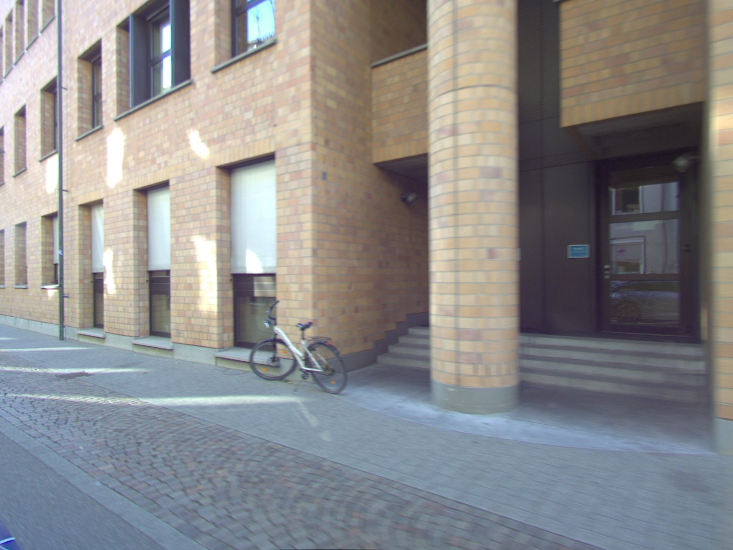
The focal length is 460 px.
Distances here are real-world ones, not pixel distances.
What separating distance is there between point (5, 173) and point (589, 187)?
61.7 ft

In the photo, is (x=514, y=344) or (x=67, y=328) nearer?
(x=514, y=344)

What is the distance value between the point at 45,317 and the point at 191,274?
7.84 m

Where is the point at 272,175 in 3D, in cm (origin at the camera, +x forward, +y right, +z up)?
(745, -156, 160)

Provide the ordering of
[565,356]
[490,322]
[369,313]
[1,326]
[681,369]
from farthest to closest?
[1,326], [369,313], [565,356], [681,369], [490,322]

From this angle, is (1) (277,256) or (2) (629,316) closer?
(1) (277,256)

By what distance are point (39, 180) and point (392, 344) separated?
1219cm

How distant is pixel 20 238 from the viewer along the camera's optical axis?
1513 cm

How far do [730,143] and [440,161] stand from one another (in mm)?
2537

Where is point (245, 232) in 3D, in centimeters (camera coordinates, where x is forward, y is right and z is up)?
(778, -210, 72)

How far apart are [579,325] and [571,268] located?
0.96 metres

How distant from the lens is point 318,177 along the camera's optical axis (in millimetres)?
6697

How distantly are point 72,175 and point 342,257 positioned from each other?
884 cm

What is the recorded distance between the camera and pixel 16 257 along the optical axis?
592 inches

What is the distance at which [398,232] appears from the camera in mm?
8593

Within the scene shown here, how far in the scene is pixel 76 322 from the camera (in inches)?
446

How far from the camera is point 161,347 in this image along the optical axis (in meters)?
8.63

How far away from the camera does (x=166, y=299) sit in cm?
966

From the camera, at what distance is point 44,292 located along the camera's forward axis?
12.8m

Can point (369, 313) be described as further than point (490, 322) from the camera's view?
Yes

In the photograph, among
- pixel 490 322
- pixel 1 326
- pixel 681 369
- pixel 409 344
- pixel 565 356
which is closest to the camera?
pixel 490 322

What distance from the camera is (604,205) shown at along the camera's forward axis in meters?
8.34

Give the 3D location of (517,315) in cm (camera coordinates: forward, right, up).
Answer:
(530, 169, -44)
